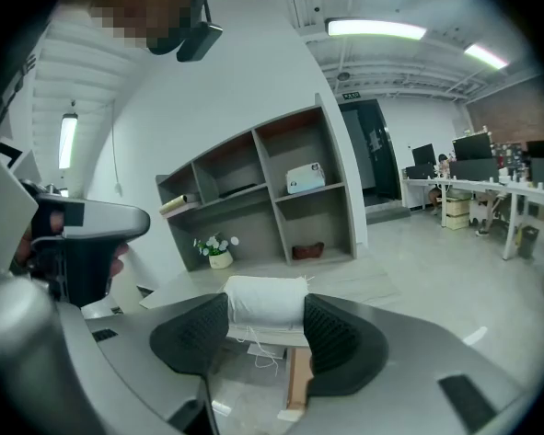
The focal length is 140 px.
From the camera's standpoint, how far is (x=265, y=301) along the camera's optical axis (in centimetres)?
8.8

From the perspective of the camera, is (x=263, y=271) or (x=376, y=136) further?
(x=376, y=136)

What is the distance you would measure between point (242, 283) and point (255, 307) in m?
0.020

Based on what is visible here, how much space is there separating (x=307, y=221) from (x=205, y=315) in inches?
21.88

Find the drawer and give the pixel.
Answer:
(296, 378)

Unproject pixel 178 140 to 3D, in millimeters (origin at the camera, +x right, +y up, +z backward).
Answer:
(-534, 451, -652)

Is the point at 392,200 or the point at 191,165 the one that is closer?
the point at 191,165

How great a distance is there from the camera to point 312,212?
0.571 meters

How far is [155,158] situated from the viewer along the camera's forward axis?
727 millimetres

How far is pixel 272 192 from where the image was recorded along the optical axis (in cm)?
47.8

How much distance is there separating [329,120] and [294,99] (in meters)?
0.219

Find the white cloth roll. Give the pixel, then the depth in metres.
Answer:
(266, 302), 0.088 metres

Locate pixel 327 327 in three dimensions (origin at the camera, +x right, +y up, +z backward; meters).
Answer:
(0.030, -0.059, -0.059)

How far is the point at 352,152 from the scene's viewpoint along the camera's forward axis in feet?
1.564

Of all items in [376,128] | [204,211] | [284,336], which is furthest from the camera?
[376,128]

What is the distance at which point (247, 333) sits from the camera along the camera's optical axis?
259 mm

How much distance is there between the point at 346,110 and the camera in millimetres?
2645

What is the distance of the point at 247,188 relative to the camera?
0.508 m

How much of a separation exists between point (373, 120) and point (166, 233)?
4.168 meters
